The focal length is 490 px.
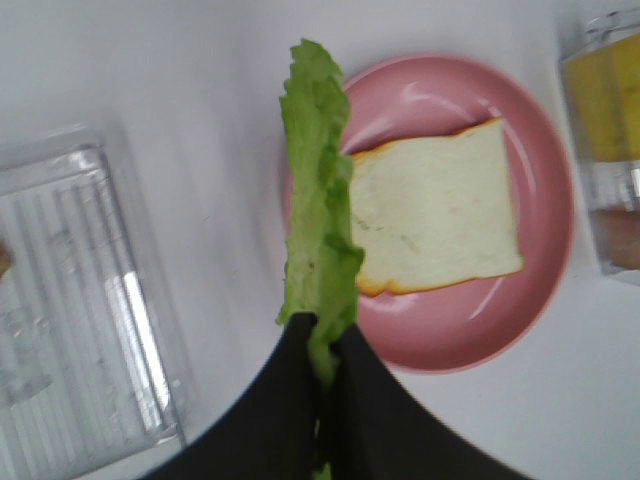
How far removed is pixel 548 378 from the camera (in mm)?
382

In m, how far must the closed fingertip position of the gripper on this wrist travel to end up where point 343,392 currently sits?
0.038

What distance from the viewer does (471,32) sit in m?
0.367

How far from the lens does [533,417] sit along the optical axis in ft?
1.239

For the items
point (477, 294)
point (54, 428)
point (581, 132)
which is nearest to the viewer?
point (54, 428)

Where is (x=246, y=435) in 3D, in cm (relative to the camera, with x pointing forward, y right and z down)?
(6.9, -1.0, 3.0)

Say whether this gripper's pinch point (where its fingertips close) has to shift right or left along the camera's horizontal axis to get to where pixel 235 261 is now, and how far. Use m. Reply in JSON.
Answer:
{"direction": "left", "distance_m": 0.055}

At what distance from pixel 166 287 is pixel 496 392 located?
0.251m

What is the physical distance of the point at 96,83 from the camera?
30.9 cm

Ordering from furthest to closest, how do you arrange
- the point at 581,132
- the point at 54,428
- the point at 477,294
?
1. the point at 581,132
2. the point at 477,294
3. the point at 54,428

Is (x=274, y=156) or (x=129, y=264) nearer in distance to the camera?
(x=129, y=264)

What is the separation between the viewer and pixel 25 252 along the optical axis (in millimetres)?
300

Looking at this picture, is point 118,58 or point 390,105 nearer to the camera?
point 118,58

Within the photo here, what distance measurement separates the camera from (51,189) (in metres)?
0.303

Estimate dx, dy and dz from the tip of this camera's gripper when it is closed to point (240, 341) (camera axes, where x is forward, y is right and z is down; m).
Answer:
(0.207, -0.051, 0.050)

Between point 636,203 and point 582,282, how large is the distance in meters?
0.079

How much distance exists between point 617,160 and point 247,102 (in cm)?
26.2

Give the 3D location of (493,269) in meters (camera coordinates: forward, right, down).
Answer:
(0.341, 0.121, 0.035)

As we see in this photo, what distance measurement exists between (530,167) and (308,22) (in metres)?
0.190

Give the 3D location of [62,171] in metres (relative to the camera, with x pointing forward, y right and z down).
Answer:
(0.304, -0.156, -0.029)

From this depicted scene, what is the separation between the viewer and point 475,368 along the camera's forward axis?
0.367m

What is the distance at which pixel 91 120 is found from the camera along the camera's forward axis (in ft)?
1.013

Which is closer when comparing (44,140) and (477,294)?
(44,140)

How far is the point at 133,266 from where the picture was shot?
1.028ft

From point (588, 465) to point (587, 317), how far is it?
4.54 inches

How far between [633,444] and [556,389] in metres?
0.088

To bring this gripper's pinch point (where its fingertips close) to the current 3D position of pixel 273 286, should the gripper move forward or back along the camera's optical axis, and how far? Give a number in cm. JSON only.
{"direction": "forward", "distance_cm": 21.3}
